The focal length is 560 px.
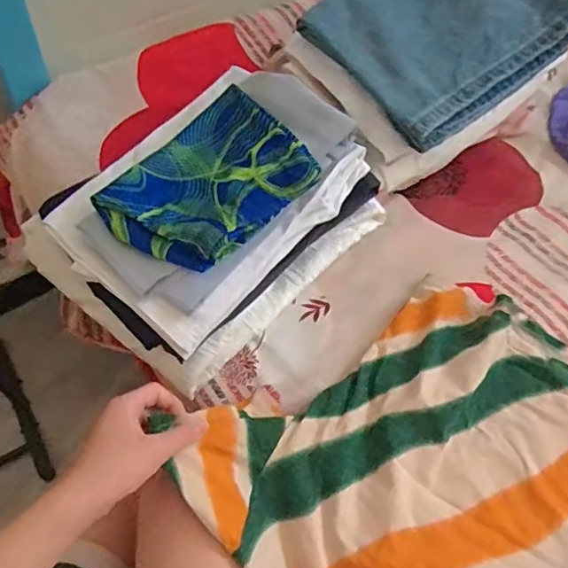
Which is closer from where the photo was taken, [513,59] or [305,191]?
[305,191]

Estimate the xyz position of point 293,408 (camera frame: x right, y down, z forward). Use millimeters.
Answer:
(10, 139, 640)

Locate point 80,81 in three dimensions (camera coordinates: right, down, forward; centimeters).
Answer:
(-29.8, -29.7, 80.2)

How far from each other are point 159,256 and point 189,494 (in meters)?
0.241

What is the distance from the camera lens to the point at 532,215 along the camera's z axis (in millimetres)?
826

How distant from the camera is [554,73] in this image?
998 millimetres

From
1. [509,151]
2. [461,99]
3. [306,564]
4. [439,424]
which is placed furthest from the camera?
[509,151]

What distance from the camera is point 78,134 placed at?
79.8cm

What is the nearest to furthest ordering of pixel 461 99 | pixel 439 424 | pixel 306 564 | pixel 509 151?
pixel 306 564 < pixel 439 424 < pixel 461 99 < pixel 509 151

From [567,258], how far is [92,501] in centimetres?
67.6

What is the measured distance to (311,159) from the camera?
0.637m

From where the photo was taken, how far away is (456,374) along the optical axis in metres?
0.656

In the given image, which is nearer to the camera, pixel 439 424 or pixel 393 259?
pixel 439 424

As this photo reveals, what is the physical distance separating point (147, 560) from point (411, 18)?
0.703 m

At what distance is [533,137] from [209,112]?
554 millimetres

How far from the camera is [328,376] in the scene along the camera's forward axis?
668mm

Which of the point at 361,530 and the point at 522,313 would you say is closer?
the point at 361,530

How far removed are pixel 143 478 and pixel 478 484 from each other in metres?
0.359

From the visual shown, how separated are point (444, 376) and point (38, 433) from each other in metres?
0.880

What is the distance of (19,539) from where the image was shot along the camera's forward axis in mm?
419

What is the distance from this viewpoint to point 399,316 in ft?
2.311

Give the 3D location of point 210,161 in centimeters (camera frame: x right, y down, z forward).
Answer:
(-8.6, -14.3, 65.2)

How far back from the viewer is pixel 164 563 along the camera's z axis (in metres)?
0.524
